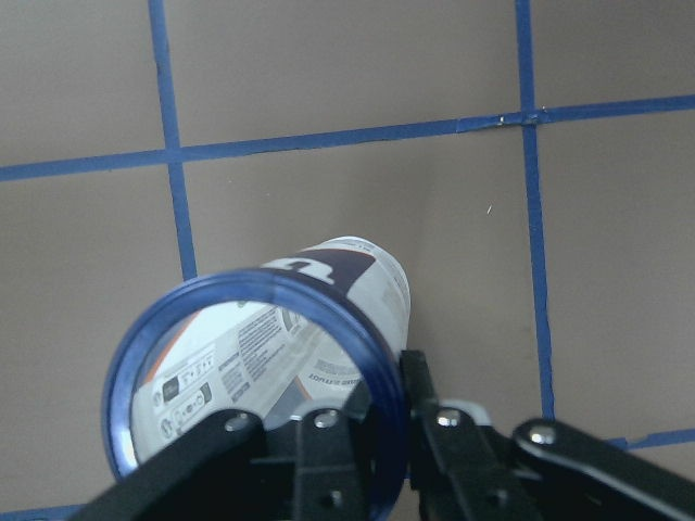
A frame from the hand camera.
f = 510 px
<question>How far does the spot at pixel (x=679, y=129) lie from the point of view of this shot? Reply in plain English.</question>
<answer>From where the picture was taken, the spot at pixel (x=679, y=129) is about 35.0 cm away.</answer>
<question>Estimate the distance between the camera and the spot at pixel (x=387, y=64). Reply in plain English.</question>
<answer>The z-distance from the camera to the spot at pixel (x=387, y=64) is 34.1 cm.</answer>
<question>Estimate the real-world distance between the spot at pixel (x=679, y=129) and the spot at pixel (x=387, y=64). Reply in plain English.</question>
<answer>The spot at pixel (x=387, y=64) lies at a distance from the spot at pixel (x=679, y=129) of about 20.7 cm.</answer>
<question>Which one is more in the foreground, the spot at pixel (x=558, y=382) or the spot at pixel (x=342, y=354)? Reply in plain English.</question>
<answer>Of the two, the spot at pixel (x=558, y=382) and the spot at pixel (x=342, y=354), the one nearest the camera is the spot at pixel (x=342, y=354).</answer>
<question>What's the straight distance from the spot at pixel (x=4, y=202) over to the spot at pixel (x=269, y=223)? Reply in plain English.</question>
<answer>The segment joining the spot at pixel (x=4, y=202) and the spot at pixel (x=269, y=223) has a length of 17.8 cm.</answer>
